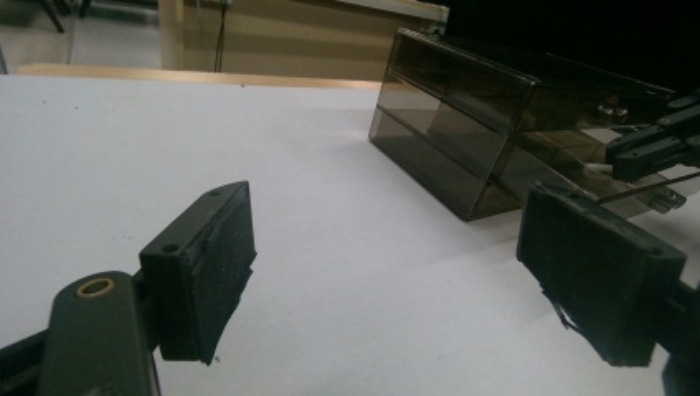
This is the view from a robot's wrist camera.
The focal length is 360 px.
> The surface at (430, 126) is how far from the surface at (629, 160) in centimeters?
14.8 cm.
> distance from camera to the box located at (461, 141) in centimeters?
26.2 cm.
